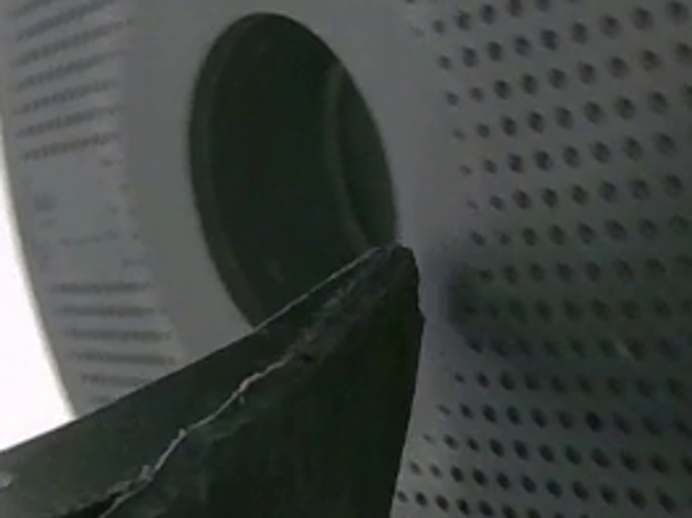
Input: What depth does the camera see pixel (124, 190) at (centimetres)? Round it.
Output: 22
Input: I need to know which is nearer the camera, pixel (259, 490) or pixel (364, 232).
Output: pixel (259, 490)
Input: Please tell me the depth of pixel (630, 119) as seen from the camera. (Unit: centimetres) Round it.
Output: 12
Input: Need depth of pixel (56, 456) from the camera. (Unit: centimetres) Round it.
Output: 9
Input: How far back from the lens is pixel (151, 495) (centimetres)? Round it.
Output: 8
